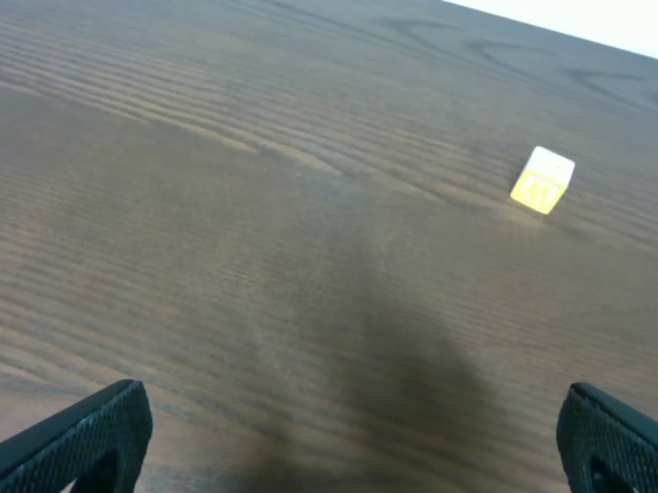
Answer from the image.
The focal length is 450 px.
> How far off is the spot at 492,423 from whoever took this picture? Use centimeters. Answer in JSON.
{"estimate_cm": 21.5}
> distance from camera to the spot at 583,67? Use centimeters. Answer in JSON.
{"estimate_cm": 47.1}
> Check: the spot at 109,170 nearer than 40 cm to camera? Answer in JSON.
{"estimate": true}
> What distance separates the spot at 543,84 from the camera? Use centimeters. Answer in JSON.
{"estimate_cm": 43.4}
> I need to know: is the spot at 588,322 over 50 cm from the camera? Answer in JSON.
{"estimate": false}
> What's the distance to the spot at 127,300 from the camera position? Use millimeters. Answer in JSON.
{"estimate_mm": 232}
